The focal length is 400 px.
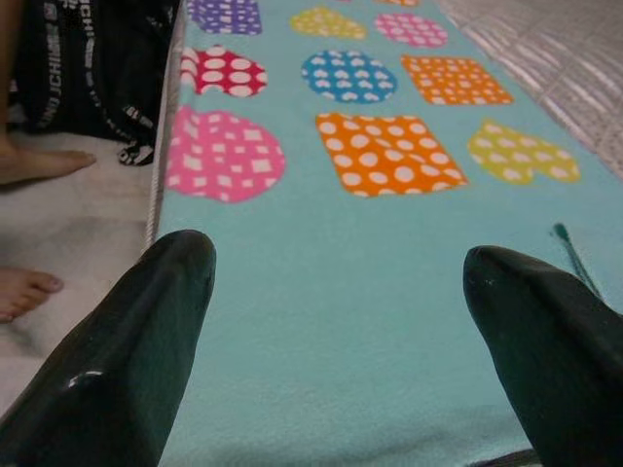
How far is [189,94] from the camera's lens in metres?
0.432

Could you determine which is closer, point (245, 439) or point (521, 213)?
point (245, 439)

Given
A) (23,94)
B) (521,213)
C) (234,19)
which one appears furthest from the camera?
(23,94)

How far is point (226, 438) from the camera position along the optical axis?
21.9 centimetres

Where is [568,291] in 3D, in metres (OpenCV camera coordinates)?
(0.046, 0.011, 0.070)

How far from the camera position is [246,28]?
1.942 feet

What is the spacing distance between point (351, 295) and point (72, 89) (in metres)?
0.928

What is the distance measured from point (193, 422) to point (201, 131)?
0.931ft

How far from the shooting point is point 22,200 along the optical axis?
85.6 centimetres

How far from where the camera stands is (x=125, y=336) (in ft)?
0.198

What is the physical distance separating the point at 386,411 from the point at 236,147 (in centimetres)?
27.9

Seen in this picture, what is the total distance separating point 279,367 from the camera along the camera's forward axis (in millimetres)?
250

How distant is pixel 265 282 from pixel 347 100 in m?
0.296

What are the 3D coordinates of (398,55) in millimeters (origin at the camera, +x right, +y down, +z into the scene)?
(134, -272, 605)

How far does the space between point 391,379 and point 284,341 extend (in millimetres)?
74

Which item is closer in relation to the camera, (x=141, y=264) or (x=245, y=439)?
(x=141, y=264)

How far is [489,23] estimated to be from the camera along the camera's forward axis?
771 mm

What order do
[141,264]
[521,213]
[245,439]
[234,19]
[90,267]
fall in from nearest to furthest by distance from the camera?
[141,264] < [245,439] < [521,213] < [234,19] < [90,267]

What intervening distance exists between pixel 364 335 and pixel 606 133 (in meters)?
0.494

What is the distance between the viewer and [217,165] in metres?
0.371

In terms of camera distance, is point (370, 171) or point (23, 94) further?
point (23, 94)

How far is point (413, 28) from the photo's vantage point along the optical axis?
693 millimetres

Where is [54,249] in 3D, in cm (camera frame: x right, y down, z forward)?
(-53.1, 3.9, 80.5)
